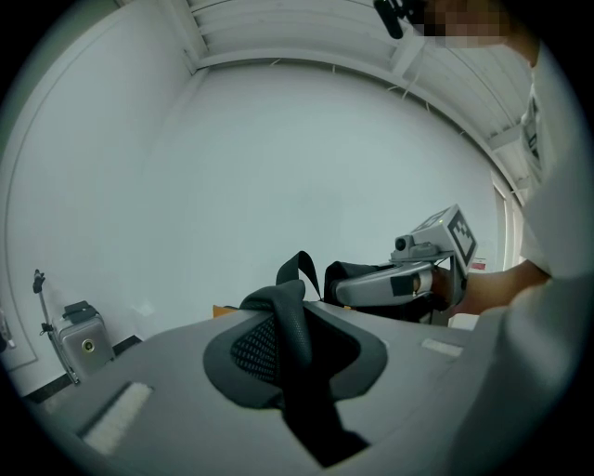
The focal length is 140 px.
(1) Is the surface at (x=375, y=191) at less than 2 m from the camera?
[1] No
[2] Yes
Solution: [2] Yes
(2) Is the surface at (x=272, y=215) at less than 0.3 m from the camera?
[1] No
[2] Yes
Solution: [1] No
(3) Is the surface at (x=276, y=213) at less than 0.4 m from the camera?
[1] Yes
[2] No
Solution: [2] No
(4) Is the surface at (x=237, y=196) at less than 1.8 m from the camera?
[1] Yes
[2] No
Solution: [1] Yes
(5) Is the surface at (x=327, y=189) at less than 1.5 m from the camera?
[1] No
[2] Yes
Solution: [2] Yes
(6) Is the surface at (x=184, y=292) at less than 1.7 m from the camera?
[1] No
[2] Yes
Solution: [2] Yes
